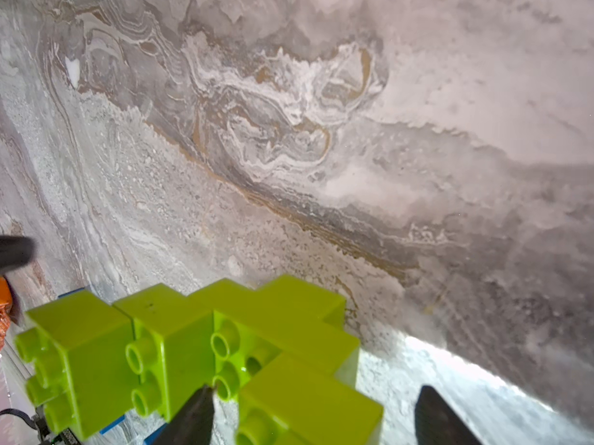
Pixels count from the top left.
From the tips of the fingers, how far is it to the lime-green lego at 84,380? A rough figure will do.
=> 7 centimetres.
